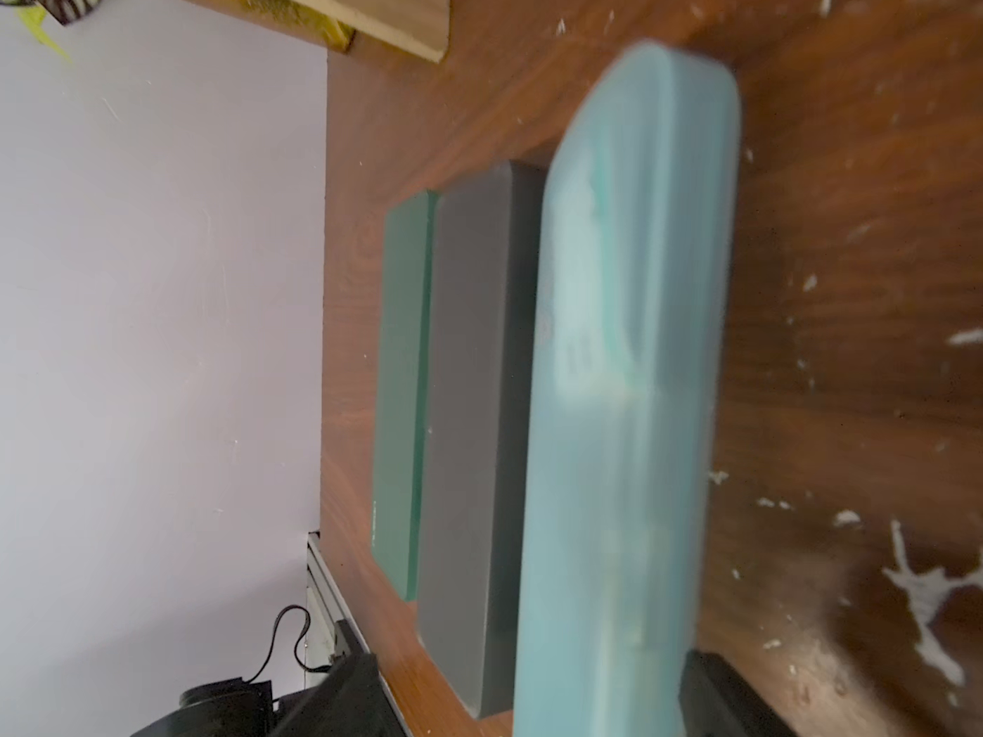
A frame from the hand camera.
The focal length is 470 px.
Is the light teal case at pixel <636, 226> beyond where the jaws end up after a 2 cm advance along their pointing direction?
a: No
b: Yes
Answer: b
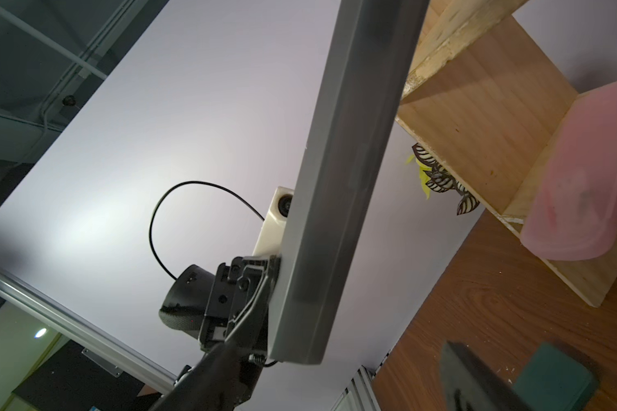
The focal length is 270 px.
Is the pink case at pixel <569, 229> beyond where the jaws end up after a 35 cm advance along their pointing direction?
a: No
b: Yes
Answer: a
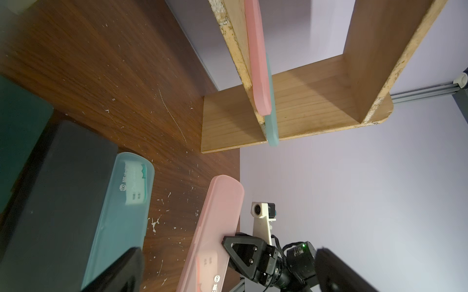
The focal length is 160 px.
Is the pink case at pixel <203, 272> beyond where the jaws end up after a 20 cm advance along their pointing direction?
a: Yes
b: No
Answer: b
